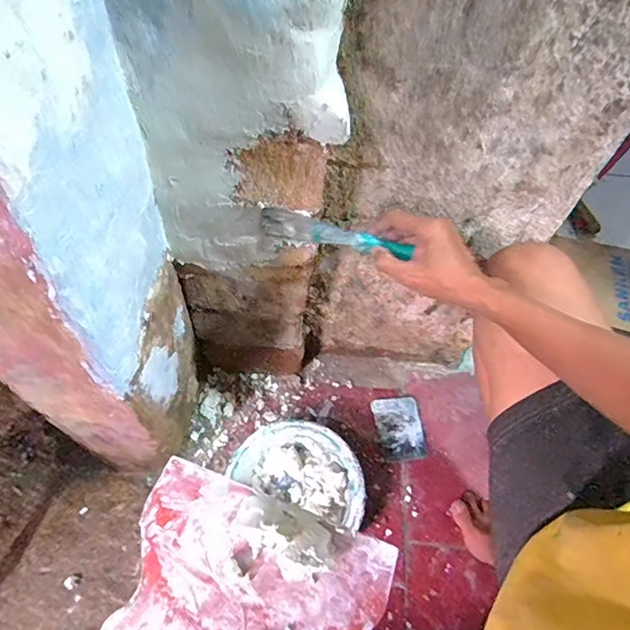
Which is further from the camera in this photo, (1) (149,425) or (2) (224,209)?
(1) (149,425)

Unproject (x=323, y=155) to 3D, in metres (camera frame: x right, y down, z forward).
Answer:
(0.007, -0.149, 0.428)

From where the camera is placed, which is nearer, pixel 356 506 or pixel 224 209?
pixel 224 209

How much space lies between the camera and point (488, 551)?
692mm

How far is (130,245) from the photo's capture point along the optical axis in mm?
412

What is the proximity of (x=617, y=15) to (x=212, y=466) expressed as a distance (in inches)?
28.42

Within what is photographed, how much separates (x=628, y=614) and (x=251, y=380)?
0.603m

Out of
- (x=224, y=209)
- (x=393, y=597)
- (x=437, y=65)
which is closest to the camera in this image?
(x=437, y=65)

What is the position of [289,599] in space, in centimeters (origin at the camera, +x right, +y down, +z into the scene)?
(-2.0, 22.3, 36.8)

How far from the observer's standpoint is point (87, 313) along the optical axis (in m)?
0.365

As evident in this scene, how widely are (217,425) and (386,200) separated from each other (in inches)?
18.22

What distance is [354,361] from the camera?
2.785ft

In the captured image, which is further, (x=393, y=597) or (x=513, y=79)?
(x=393, y=597)

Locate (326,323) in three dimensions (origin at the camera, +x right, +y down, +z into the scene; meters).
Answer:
(0.019, 0.014, 0.760)

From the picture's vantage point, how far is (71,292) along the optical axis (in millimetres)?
335

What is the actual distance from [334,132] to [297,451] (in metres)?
0.510

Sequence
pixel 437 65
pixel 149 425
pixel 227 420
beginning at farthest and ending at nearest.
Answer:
pixel 227 420 → pixel 149 425 → pixel 437 65

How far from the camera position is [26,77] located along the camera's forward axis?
23.8 cm

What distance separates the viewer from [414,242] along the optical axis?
0.471 meters

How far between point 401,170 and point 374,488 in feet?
1.594

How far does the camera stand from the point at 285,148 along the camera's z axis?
42.3cm

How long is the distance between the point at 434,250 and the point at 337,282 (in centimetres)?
22.4

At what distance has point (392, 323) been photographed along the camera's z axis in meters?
0.750
